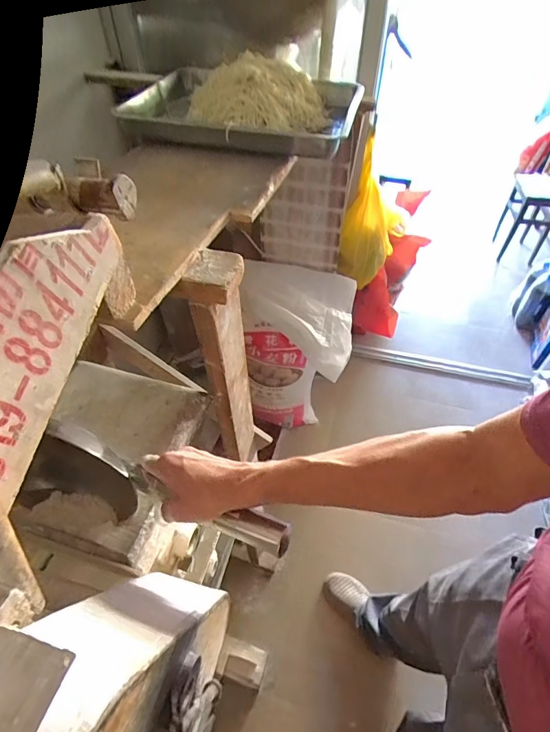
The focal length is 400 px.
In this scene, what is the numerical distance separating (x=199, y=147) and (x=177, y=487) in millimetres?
644

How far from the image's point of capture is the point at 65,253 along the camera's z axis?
33.7 centimetres

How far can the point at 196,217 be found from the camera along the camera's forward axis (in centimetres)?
64.1

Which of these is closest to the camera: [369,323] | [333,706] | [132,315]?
[132,315]

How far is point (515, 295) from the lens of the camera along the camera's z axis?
1.909 meters

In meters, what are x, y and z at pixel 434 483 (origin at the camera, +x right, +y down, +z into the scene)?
(0.160, 0.118, 0.401)

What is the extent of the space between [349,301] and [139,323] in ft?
3.586

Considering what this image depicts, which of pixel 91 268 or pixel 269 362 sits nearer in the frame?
pixel 91 268

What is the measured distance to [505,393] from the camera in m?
1.702

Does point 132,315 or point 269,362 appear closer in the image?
point 132,315

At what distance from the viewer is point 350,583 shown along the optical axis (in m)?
1.263

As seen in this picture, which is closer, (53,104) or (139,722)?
(139,722)

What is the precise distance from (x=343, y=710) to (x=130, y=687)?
1.131 meters

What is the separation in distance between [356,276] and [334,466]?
3.925ft

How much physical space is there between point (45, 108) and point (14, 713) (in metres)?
1.504

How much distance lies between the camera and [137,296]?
1.579 ft

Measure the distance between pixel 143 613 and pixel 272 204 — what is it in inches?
46.37

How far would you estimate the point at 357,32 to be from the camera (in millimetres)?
1674

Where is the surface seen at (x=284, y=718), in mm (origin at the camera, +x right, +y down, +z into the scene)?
(27, 947, 1071)

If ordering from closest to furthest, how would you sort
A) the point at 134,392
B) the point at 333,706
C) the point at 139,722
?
the point at 139,722 → the point at 134,392 → the point at 333,706

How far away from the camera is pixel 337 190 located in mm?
1198

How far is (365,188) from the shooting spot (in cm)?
137.5

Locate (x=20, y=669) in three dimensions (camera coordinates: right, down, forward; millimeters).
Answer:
(-148, 176, 231)
